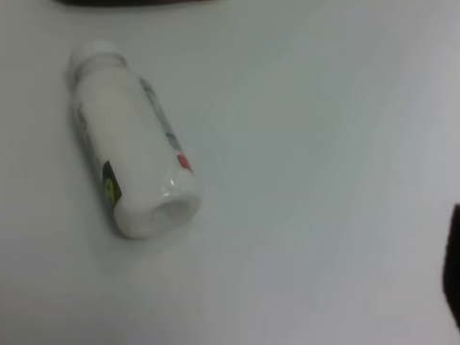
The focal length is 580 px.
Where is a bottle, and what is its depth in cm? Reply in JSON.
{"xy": [143, 168], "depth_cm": 37.2}
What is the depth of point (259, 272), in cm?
37.9
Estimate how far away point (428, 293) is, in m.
0.374
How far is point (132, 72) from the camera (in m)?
0.430
